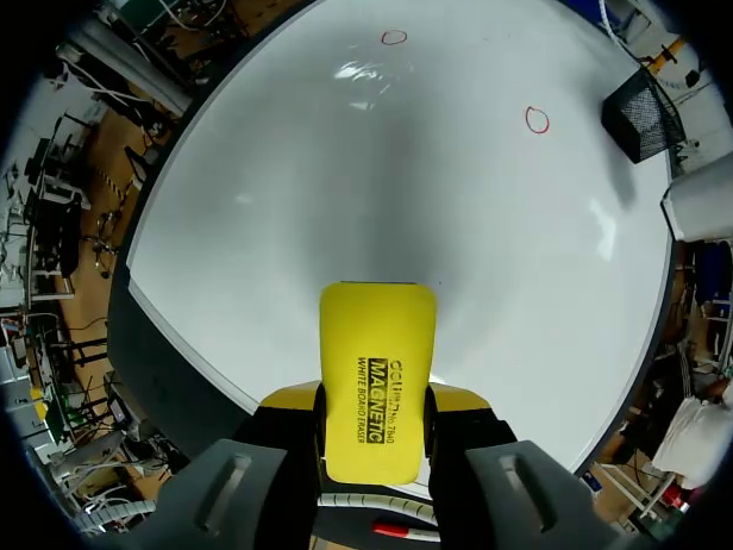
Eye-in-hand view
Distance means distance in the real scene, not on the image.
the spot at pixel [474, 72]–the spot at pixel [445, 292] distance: 21.2 cm
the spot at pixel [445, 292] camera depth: 16.7 cm
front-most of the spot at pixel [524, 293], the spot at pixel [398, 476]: the spot at pixel [398, 476]
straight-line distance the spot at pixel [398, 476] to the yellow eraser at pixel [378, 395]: 4.7 cm
